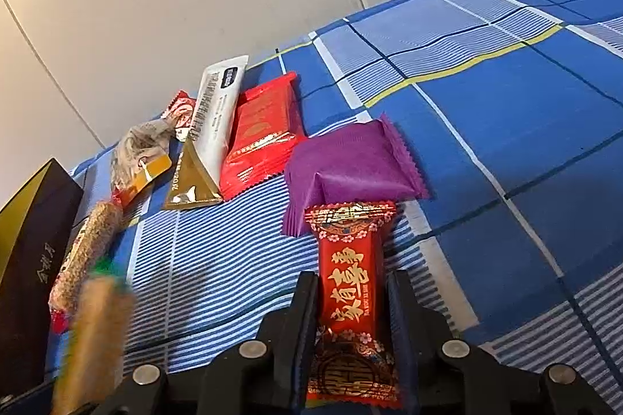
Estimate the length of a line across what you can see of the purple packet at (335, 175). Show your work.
Real span ≈ 5.5 cm
Opposite edges: (288, 190), (409, 154)
Span in the image = √((409 - 288)² + (190 - 154)²) = 126 px
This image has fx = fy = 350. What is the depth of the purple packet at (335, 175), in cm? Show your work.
Depth = focal length × real span / span in the image = 350 × 5.5 / 126 = 15.3 cm
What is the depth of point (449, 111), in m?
0.19
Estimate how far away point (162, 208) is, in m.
0.22
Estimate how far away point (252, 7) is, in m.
0.35
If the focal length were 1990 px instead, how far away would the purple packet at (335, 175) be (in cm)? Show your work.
Depth = focal length × real span / span in the image = 1990 × 5.5 / 126 = 86.9 cm
